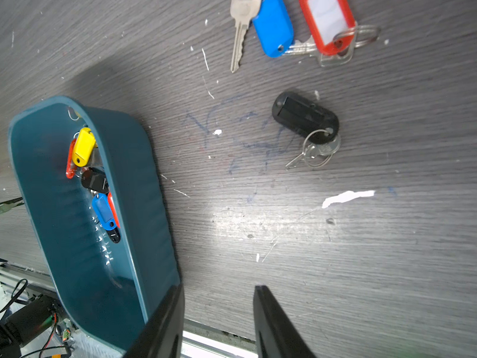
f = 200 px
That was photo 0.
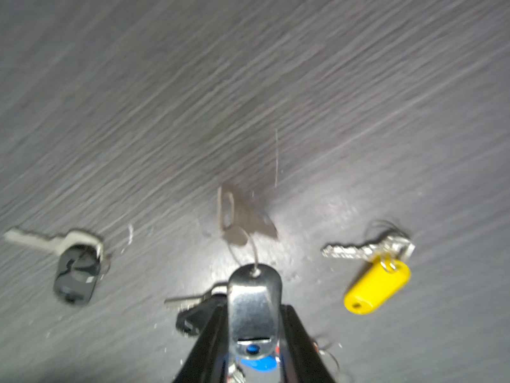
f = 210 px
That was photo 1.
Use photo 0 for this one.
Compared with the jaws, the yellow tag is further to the left in the image.
